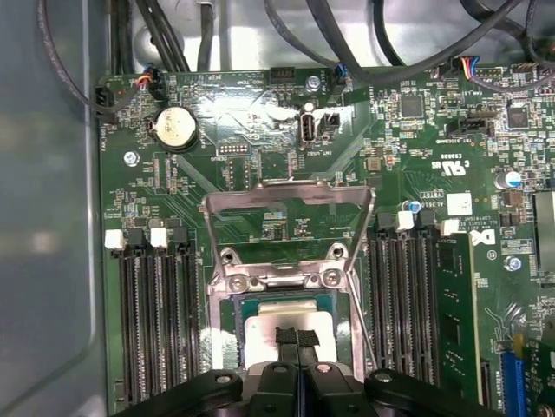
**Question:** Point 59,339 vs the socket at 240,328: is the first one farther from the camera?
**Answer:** Nope.

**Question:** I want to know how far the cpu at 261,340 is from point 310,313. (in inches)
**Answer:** Approx. 1.1 inches.

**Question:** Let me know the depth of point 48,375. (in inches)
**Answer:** Approx. 5.1 inches.

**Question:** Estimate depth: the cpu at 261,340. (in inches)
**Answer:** Approx. 6.5 inches.

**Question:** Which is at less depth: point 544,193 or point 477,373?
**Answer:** Point 477,373.

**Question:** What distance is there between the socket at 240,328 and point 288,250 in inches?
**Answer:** Approx. 1.8 inches.

